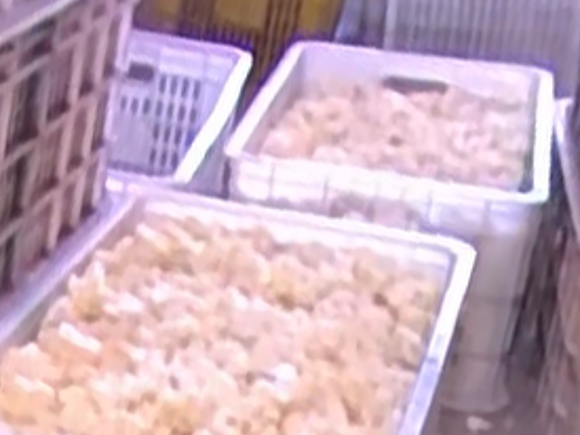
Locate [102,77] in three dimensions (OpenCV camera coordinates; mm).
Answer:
(-178, -134, 1333)

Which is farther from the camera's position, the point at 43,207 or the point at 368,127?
the point at 368,127

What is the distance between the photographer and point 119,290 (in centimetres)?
129.7

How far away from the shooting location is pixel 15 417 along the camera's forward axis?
1.086 m

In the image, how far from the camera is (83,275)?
4.307 feet

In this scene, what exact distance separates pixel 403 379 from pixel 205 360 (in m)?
0.178

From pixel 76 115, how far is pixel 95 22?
0.282 feet

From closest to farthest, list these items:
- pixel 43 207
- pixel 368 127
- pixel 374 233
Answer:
pixel 43 207
pixel 374 233
pixel 368 127

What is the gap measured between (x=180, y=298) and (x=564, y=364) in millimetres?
497

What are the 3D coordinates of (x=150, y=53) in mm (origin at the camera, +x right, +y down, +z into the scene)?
(-211, -248, 2137)

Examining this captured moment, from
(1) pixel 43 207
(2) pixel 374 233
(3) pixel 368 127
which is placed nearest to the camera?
(1) pixel 43 207

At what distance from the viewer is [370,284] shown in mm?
1387

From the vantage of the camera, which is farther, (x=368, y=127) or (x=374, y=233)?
(x=368, y=127)

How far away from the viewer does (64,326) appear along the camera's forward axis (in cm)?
123.4

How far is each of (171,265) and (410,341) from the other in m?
0.241

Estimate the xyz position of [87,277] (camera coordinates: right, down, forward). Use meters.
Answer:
(-0.190, 0.056, 1.308)

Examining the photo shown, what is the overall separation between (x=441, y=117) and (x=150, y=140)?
0.466m

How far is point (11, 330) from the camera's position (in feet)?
3.910

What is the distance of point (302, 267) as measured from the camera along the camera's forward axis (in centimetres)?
138.2

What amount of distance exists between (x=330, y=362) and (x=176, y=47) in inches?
39.98

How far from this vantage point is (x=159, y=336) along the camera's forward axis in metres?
1.214

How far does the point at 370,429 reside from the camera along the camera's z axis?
1.142 m
